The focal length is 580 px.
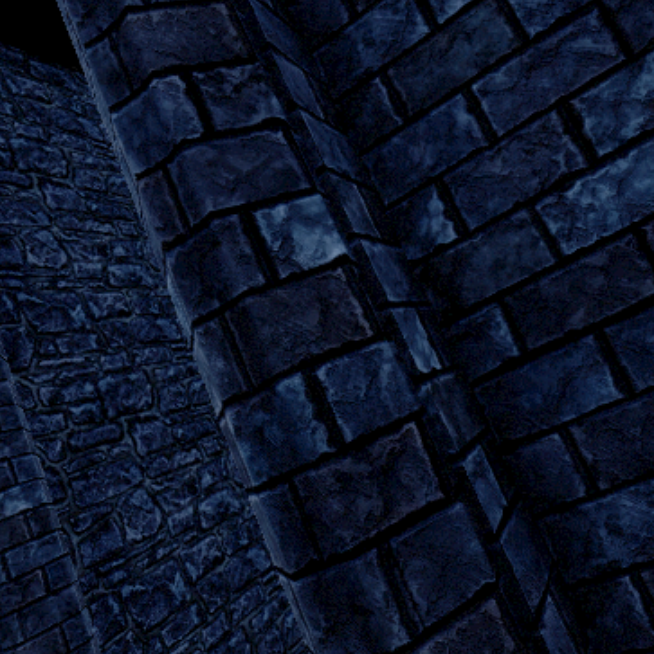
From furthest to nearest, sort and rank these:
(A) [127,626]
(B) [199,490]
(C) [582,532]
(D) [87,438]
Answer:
1. (B) [199,490]
2. (D) [87,438]
3. (A) [127,626]
4. (C) [582,532]

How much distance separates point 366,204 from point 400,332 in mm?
413

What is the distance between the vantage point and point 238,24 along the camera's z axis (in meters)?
1.42

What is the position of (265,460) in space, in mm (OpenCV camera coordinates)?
(-120, 272, 1235)

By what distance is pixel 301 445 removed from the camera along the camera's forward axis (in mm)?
1186

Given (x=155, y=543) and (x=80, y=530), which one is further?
(x=155, y=543)

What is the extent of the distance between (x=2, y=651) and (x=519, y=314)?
4214mm

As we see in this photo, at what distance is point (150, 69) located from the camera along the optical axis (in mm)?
1336

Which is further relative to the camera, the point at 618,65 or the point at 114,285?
the point at 114,285

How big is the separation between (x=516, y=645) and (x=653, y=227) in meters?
0.99

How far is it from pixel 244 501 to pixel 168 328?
8.97ft

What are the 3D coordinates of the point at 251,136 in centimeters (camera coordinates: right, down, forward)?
(-17, -45, 134)

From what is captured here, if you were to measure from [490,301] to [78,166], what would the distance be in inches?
341

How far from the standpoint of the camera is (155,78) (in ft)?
4.36

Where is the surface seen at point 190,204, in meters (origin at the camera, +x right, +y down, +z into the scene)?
(-0.30, -0.28, 1.31)

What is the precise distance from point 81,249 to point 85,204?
835 millimetres

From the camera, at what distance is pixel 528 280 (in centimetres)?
147

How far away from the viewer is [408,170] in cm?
162

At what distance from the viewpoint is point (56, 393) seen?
22.7ft

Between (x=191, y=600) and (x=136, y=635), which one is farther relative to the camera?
(x=191, y=600)

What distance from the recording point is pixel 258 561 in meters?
8.26

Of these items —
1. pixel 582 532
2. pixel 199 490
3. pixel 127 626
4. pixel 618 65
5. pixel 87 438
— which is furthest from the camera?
pixel 199 490

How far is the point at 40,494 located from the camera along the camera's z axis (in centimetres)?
431
